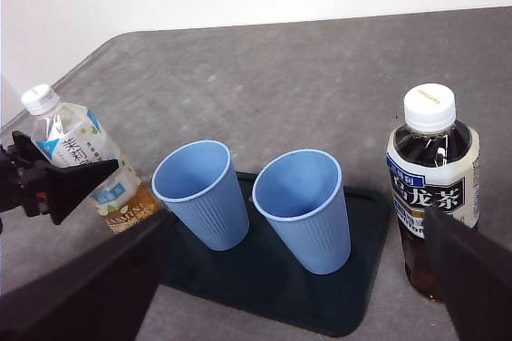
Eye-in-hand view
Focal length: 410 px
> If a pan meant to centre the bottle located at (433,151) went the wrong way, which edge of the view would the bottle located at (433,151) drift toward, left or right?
Right
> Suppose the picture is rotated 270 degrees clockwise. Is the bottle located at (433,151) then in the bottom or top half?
Top
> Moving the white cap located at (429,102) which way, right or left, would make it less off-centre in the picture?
Left
